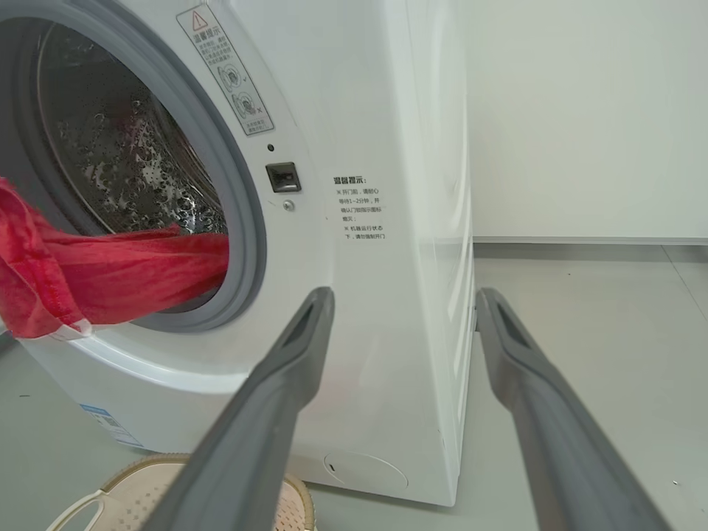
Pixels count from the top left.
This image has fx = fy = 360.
The point at column 359, row 271 and the white wall panel at column 619, row 111: which one is nearer to the camera?
The point at column 359, row 271

Nearer to camera: the point at column 290, row 71, or the point at column 642, row 395?
The point at column 290, row 71

Tell me the distance from the viewpoint to the point at column 193, row 417. Report lengths in mm.
Roughly 501 mm

For this image, determine the depth of the point at column 11, row 421. Report lengths in mm.
Roughly 817 mm

How far away from the viewer does the point at column 649, row 26 sit (mm)?
Roughly 633 mm

